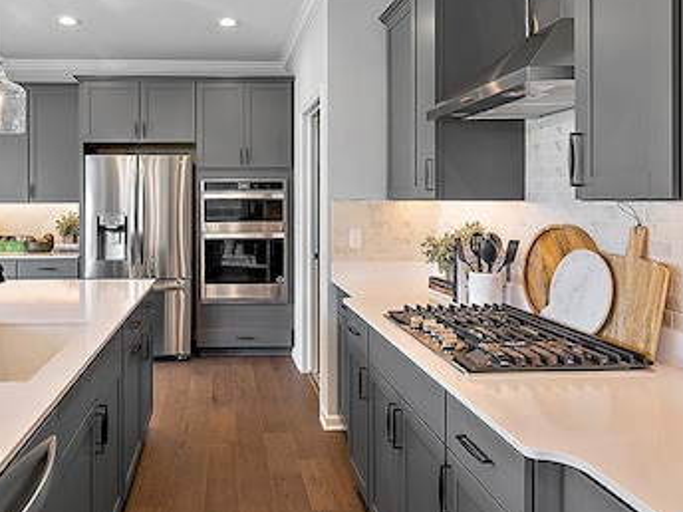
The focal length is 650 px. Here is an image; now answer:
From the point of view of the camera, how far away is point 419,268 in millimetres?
3782

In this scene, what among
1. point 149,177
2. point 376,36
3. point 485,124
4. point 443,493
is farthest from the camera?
point 149,177

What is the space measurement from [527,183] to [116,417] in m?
1.93

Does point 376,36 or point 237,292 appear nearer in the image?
point 376,36

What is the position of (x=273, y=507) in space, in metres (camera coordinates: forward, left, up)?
(2.89, 0.31, -1.08)

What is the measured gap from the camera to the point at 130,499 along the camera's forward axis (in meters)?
2.88

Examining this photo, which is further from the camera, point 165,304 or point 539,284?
point 165,304

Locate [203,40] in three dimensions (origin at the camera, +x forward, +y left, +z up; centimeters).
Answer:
(481, 106, 166)

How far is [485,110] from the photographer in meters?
2.49

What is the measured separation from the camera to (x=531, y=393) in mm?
1653

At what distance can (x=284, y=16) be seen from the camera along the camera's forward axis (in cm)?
428

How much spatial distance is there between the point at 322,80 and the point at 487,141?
1.30 meters

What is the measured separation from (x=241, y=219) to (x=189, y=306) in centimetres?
85

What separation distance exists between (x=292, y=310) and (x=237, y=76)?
2.06m

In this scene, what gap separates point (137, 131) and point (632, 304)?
4302mm

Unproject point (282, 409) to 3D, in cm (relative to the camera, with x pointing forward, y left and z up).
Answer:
(417, 39, -96)

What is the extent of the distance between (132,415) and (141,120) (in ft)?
10.4

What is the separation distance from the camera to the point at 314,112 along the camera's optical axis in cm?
445

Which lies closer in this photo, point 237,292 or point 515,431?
point 515,431

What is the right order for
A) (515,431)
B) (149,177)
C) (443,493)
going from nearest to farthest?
(515,431) < (443,493) < (149,177)

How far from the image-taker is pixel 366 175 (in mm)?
3693

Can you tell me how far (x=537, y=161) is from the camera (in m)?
2.81

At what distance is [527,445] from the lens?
1.33m
